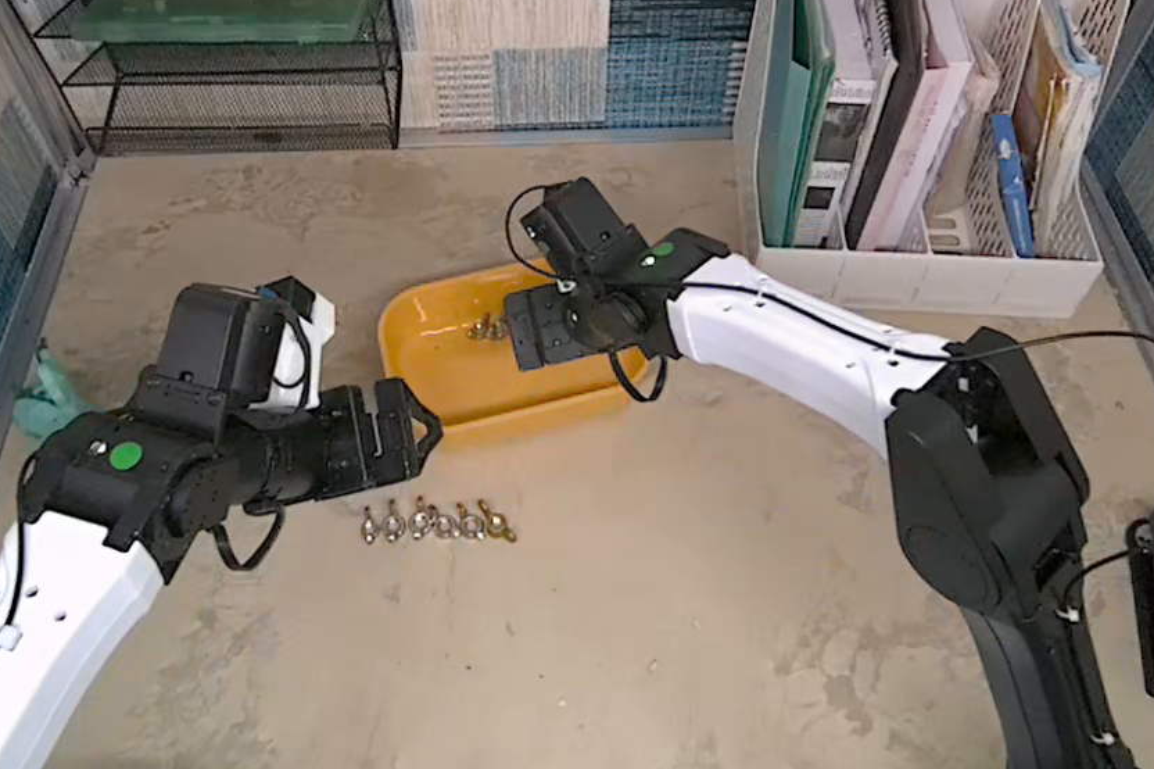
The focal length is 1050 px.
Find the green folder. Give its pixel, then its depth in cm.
(799, 89), 85.6 cm
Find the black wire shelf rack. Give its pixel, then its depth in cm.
(144, 29), 95.1 cm
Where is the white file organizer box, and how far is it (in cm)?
(939, 110), 95.8 cm
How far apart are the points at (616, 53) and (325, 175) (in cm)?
35.9
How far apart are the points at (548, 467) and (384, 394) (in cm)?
31.5
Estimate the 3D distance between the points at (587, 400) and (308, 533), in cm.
27.5
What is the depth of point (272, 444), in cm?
62.2
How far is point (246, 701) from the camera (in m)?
0.843
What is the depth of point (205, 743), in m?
0.824
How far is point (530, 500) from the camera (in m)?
0.945
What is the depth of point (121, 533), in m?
0.487
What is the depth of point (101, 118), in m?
1.150
